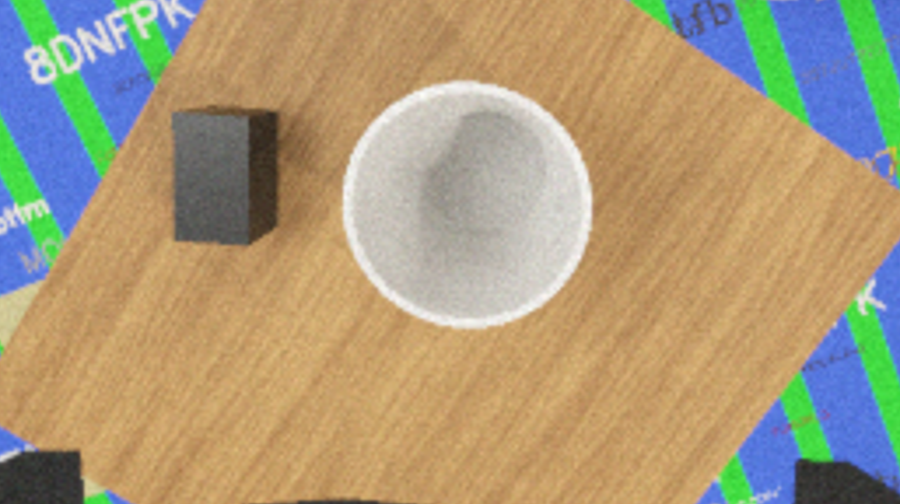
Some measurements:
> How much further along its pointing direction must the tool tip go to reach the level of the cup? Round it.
About 27 centimeters.
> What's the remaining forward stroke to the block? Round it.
About 24 centimeters.
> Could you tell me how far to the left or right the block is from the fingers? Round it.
Left 11 centimeters.
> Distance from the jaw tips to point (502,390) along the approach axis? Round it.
About 28 centimeters.
